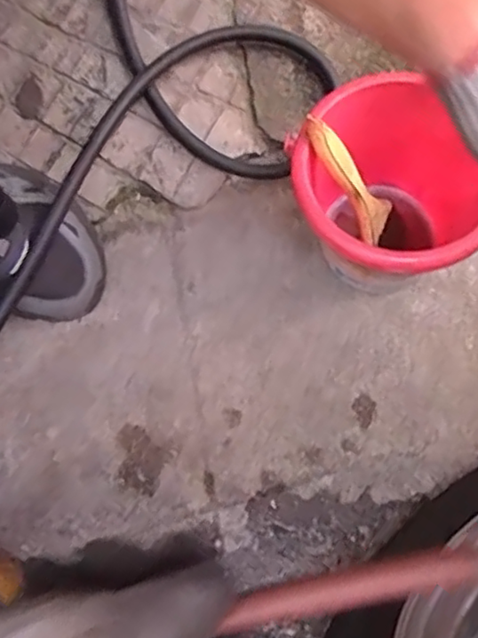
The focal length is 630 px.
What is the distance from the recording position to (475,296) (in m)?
0.530

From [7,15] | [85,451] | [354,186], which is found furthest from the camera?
[7,15]

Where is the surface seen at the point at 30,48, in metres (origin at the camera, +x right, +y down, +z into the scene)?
(-0.188, -0.245, 0.569)

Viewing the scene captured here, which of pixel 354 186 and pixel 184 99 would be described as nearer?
pixel 354 186

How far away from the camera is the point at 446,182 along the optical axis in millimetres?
515

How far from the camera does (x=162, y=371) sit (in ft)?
1.755

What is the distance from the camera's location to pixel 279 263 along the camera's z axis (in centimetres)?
55.2

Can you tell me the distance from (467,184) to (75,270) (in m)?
0.328

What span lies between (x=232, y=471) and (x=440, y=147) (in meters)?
0.299

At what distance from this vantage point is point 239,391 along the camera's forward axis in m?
0.523

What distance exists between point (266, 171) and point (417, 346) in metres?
0.203

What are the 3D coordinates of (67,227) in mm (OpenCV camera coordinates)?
(-142, -76, 525)

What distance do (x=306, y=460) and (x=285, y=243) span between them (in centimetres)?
18.8

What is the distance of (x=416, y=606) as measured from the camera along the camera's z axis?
1.154 feet

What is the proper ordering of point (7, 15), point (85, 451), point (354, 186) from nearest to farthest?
point (354, 186) → point (85, 451) → point (7, 15)

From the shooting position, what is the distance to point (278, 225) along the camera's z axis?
0.562 m

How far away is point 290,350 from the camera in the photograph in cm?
52.9

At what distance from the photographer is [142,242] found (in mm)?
568

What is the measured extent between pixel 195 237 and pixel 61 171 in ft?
0.440

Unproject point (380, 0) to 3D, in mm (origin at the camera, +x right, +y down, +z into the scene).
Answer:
(68, -153, 292)

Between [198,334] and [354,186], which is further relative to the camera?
[198,334]

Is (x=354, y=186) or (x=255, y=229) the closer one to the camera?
(x=354, y=186)

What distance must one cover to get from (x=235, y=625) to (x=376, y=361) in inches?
12.58
